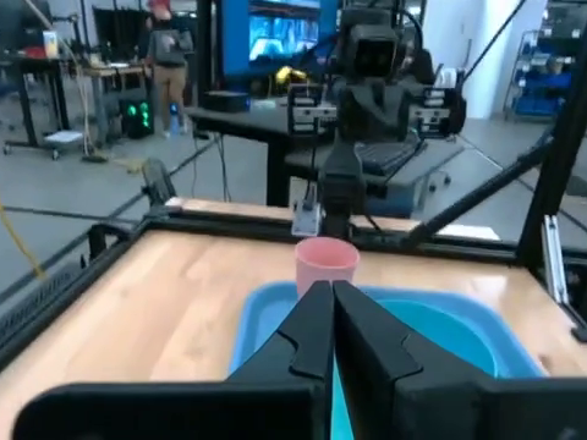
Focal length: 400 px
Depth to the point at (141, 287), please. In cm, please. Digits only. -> 61.4
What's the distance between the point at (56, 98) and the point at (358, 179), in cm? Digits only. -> 520.9
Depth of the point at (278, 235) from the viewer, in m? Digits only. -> 0.791
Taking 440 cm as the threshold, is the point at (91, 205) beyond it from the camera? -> no
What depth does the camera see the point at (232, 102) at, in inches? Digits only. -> 52.1
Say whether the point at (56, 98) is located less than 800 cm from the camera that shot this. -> yes
